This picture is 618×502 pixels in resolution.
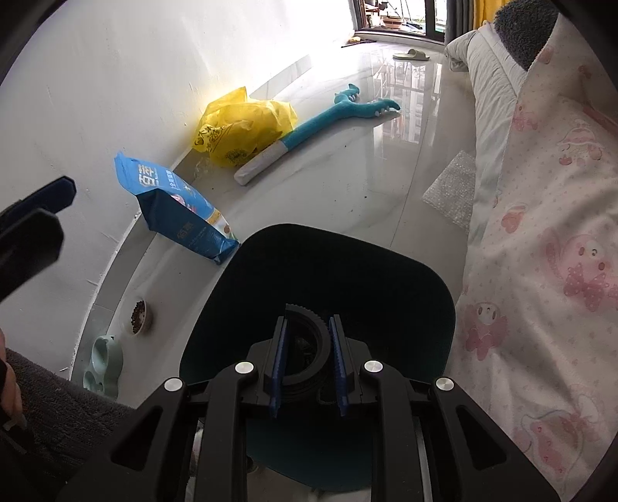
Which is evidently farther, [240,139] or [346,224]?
[240,139]

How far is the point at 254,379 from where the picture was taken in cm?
7.6

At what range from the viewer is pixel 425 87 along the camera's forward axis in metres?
0.778

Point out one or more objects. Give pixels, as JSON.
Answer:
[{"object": "black ridged ring", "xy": [309, 340]}]

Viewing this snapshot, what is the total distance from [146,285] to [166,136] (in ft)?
1.596

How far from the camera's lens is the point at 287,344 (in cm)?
10.5

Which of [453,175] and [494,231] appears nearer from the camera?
[494,231]

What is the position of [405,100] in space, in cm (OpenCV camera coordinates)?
(39.5, -64.8, 74.4)

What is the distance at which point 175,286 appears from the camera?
59.2 centimetres

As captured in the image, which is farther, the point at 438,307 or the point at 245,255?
the point at 245,255

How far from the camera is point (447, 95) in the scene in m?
0.730

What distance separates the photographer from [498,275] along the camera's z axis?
14.6cm

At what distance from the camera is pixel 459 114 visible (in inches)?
26.12

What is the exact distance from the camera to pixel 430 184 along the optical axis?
0.554m

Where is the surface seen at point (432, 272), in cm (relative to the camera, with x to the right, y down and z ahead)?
(10.6, 1.0, 18.4)

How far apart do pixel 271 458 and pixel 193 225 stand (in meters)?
0.443

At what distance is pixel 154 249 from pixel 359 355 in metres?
0.791
